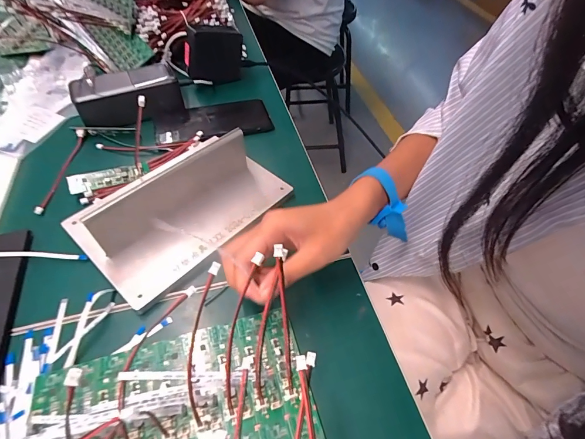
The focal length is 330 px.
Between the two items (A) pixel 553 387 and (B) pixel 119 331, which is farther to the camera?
(A) pixel 553 387

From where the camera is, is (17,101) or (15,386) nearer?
(15,386)

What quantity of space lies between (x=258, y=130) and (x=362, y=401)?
1.128ft

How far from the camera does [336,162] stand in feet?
4.407

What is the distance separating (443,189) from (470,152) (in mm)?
45

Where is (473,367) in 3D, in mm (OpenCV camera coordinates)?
(222, 181, 402)

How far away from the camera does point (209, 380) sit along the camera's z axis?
0.262m

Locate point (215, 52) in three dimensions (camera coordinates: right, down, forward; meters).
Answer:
(-0.113, -0.246, 0.496)

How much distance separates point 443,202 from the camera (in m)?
0.328

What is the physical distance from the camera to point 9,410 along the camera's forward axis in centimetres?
25.3

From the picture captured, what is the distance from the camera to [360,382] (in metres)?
0.264

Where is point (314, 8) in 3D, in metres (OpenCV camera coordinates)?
(0.061, -0.558, 0.884)

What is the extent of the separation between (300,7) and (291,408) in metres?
0.924

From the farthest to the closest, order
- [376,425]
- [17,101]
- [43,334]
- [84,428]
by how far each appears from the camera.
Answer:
1. [17,101]
2. [43,334]
3. [376,425]
4. [84,428]

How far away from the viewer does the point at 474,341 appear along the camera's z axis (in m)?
0.397

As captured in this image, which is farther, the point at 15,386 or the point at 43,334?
the point at 43,334

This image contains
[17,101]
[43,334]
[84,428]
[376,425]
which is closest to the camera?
[84,428]

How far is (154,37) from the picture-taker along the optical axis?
514mm

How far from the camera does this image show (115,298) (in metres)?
0.306

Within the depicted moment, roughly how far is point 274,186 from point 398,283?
0.195 meters

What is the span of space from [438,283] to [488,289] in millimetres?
55

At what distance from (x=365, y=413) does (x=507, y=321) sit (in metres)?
0.222

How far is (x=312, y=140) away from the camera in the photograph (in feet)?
5.270
